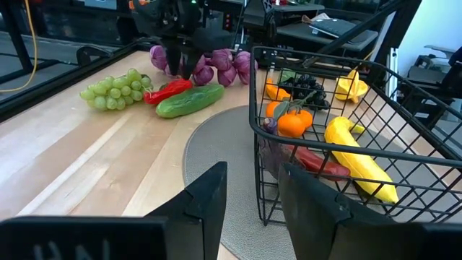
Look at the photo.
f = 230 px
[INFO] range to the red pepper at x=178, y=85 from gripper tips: 15.1 in
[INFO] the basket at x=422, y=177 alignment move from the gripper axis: right 11.7 in; down 5.6 in
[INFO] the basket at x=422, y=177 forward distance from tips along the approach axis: 9.1 in
